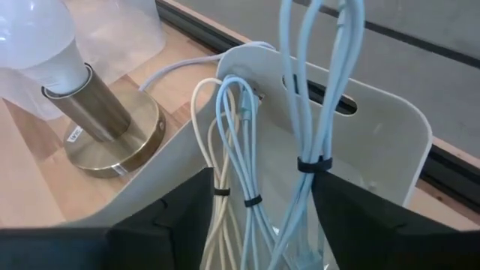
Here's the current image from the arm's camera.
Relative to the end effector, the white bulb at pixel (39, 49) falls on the left.
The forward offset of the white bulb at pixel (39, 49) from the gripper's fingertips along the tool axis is 5.9 cm.
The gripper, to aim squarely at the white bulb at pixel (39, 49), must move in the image up.
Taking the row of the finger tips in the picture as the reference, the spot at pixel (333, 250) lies below it.
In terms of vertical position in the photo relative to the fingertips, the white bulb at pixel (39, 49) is further up.
